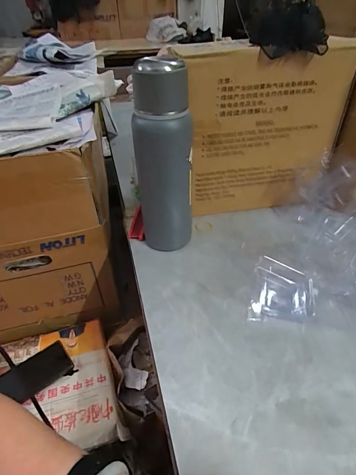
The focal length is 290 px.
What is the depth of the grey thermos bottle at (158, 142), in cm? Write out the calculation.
Edges: (162, 56), (162, 251)
True size ≈ 28.4 cm
Size in pixels = 251 − 56 = 195 px
Distance = focal length × true size ÷ size in pixels = 290 × 28.4 ÷ 195 = 42.2 cm
